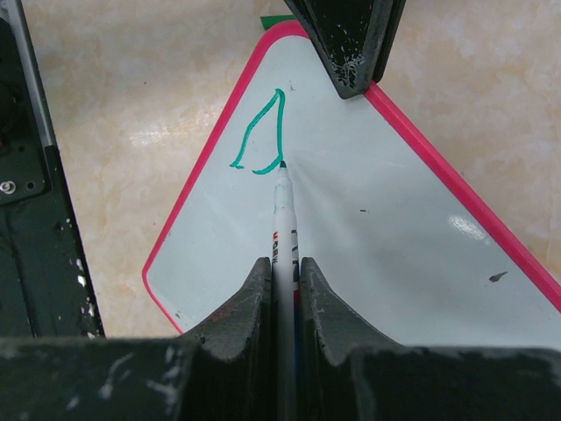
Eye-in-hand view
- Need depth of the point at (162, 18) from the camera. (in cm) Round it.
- 42 centimeters
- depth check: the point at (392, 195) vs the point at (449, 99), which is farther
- The point at (449, 99)
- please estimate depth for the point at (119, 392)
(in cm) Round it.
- 3 centimeters
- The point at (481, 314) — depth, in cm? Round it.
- 16 centimeters
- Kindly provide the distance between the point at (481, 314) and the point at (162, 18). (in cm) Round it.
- 42 centimeters
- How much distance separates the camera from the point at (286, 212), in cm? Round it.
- 15 centimeters
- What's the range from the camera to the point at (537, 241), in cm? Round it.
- 37 centimeters
